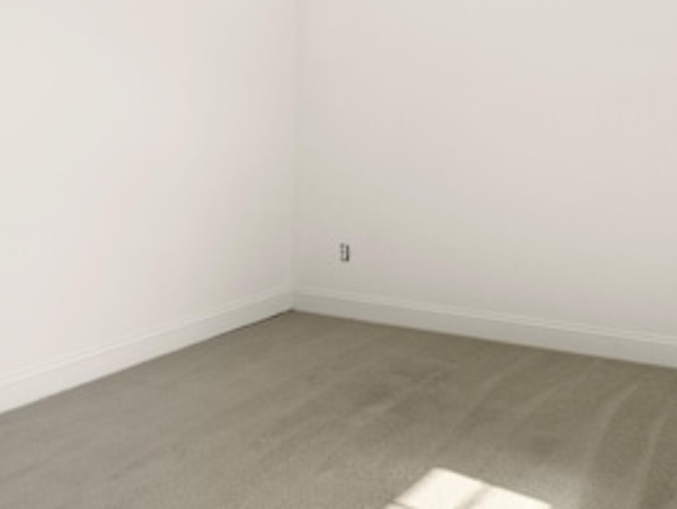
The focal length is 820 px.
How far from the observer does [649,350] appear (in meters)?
4.10

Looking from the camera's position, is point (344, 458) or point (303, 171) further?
point (303, 171)

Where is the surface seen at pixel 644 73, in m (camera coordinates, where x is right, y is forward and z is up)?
(1.52, 3.89, 0.89)

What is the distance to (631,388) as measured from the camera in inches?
149

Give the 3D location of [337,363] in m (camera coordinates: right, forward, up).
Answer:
(0.01, 4.29, -0.51)

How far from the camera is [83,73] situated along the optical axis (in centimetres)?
391

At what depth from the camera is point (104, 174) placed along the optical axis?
410cm

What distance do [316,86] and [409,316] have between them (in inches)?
59.5

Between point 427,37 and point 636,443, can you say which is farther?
point 427,37

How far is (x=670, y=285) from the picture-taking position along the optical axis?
158 inches

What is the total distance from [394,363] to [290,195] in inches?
57.8

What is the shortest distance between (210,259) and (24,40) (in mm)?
1633

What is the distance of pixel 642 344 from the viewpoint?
13.5 feet

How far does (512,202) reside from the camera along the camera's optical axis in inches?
174

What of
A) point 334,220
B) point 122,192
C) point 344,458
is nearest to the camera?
point 344,458

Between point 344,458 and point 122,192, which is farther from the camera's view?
point 122,192

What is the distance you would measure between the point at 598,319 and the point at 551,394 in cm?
68

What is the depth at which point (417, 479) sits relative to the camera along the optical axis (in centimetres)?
302

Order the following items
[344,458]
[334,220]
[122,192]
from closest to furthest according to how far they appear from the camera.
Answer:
[344,458]
[122,192]
[334,220]

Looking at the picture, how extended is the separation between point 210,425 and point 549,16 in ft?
8.40

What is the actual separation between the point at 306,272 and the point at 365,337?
0.77m

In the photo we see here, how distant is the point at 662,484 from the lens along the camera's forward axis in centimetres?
290

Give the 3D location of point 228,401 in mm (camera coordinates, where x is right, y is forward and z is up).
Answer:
(-461, 3802, -610)
